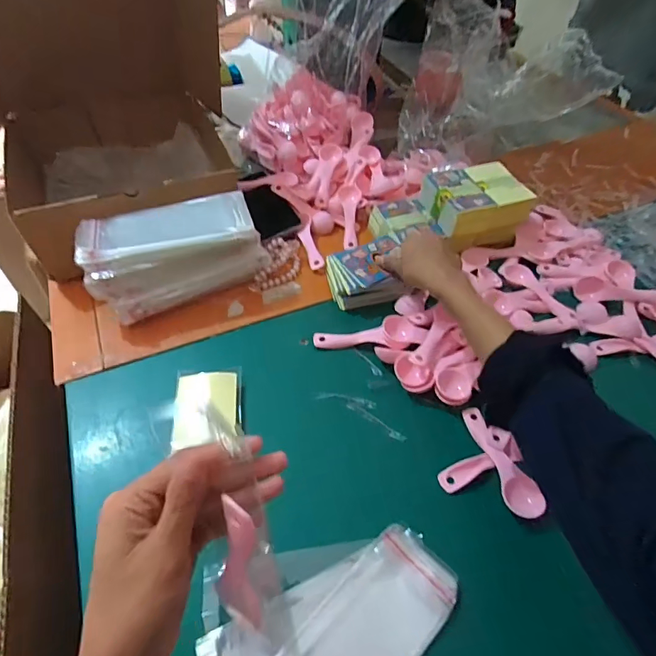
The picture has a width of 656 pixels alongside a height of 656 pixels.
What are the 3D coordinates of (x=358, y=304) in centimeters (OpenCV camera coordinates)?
(3.7, -2.8, 53.0)

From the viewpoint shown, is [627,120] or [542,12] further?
[542,12]

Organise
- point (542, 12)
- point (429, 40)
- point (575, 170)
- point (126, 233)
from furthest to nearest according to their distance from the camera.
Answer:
point (542, 12), point (575, 170), point (429, 40), point (126, 233)

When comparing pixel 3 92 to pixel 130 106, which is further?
pixel 130 106

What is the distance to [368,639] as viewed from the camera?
0.32 metres

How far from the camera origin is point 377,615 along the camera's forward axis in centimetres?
33.0

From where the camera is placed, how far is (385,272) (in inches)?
20.97

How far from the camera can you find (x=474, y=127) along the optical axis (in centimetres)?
67.4

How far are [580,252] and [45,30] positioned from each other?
0.77 m

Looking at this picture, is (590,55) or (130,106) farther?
(590,55)

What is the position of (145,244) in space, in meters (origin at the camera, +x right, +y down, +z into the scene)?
(-0.201, -0.092, 0.472)

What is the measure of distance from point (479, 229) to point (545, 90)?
47.6 cm

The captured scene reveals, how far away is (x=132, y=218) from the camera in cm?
50.3

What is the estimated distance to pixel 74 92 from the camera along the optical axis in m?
0.62

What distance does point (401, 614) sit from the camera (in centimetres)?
32.8

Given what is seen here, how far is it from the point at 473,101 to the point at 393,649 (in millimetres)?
712

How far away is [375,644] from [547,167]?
30.52 inches

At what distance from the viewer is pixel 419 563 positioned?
1.144 feet

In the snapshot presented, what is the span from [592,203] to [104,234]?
737mm

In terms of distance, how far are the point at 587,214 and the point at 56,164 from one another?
834 mm

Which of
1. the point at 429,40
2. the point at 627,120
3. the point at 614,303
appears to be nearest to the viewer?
the point at 614,303

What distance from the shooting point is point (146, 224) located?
495mm

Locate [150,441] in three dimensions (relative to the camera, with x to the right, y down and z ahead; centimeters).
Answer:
(-16.8, 10.8, 40.7)
